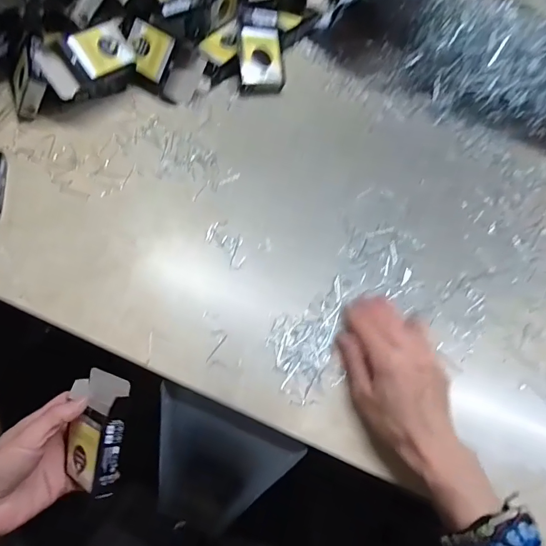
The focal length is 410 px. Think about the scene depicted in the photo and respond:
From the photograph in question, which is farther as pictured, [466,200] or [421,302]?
[466,200]

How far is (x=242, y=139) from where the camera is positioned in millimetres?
507

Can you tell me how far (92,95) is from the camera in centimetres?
49.8

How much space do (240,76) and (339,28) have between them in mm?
189

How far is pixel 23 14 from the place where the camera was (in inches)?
18.82

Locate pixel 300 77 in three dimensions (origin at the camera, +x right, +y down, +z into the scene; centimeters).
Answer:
(2.8, -24.7, 57.0)

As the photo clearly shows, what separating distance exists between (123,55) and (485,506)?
1.870 feet

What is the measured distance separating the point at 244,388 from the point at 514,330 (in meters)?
0.286

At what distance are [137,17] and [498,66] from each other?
1.397ft

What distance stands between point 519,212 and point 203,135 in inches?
14.85

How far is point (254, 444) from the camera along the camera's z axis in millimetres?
375

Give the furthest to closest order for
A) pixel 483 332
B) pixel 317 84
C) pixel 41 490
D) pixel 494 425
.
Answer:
pixel 317 84
pixel 483 332
pixel 494 425
pixel 41 490

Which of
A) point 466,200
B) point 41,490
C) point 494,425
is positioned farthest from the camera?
point 466,200

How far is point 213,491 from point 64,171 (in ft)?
1.260

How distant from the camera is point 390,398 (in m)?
0.348

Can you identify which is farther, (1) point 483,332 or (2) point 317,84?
(2) point 317,84

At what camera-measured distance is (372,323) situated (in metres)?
0.392

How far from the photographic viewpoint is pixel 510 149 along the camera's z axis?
22.03 inches

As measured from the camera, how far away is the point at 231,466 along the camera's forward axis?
0.382m

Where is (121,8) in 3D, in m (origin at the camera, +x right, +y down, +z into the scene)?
(-0.187, -0.315, 0.508)

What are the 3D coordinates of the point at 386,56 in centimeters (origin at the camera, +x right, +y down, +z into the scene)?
(14.5, -28.6, 61.4)

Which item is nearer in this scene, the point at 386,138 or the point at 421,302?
the point at 421,302

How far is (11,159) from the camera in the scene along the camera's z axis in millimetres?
436
